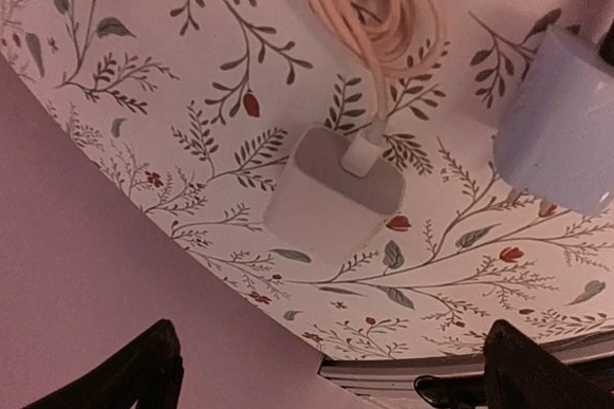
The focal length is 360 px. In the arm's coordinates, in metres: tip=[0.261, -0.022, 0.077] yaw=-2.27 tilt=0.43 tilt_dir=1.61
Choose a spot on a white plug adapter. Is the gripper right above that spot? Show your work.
White plug adapter: pixel (326, 210)
Where the gripper would land: (372, 233)
Gap right in the image ≈ -0.017 m
Gap up in the image ≈ 0.006 m
Image right, in the arm's axes = (cos(yaw), sin(yaw)) = (cos(-2.27), sin(-2.27)) = (-0.644, -0.765)
Image up, in the arm's axes = (-sin(yaw), cos(yaw)) = (0.765, -0.644)
Move = gap right · image right + gap up · image up = -0.017 · (-0.644, -0.765) + 0.006 · (0.765, -0.644) = (0.016, 0.009) m
New position = tip + move = (0.261, -0.022) + (0.016, 0.009) = (0.277, -0.013) m
Length of the move = √(0.016² + 0.009²) = 0.018 m
Lined up (within 0.02 m)? 0.018 < 0.02, so yes
